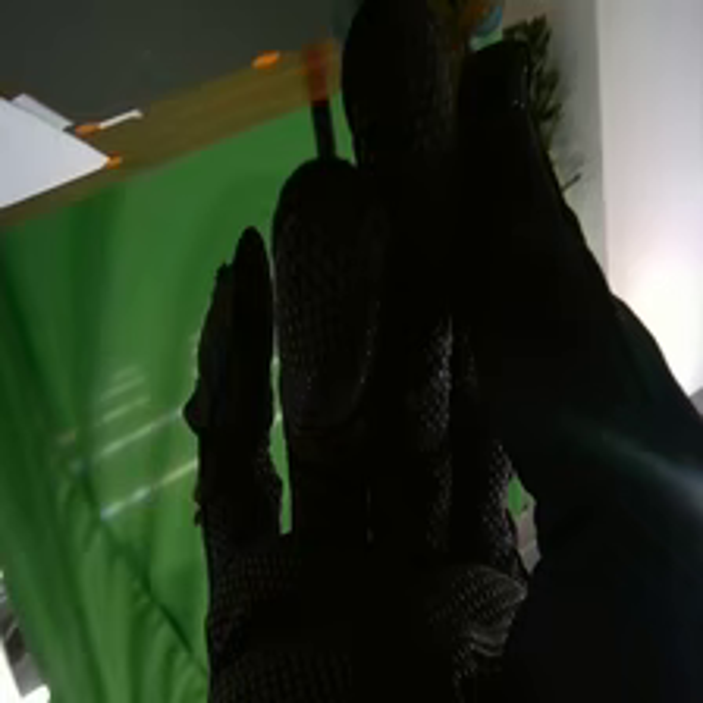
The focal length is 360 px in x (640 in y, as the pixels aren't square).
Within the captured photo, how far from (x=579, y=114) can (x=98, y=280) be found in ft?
9.264

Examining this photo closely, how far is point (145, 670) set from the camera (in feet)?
4.007

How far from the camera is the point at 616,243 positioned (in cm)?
257.9

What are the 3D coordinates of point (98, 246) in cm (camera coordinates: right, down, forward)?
(-79.0, -17.8, 108.4)

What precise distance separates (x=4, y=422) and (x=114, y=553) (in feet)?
1.221

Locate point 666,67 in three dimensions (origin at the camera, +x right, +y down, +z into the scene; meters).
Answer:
(1.870, -0.950, 2.111)

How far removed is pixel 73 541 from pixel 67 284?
17.94 inches

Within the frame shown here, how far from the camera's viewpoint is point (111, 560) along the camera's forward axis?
1.153 m

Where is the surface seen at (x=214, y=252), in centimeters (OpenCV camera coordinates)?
(-47.7, -18.5, 120.4)

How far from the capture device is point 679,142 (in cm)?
221.3

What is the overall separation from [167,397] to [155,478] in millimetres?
160

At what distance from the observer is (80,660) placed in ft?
3.765

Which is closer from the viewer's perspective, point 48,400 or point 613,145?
point 48,400

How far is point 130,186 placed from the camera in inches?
43.36

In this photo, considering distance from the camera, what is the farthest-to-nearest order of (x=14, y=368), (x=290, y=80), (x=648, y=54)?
(x=648, y=54) > (x=14, y=368) > (x=290, y=80)

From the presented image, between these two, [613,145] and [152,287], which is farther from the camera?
[613,145]

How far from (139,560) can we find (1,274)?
0.622m

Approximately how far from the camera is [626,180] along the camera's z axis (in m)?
2.434

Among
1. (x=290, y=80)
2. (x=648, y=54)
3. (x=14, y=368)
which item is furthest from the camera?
(x=648, y=54)

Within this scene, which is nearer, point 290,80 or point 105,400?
point 290,80

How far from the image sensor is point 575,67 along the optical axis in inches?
93.07

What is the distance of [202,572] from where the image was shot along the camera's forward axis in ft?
4.140

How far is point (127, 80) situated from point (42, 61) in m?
0.040
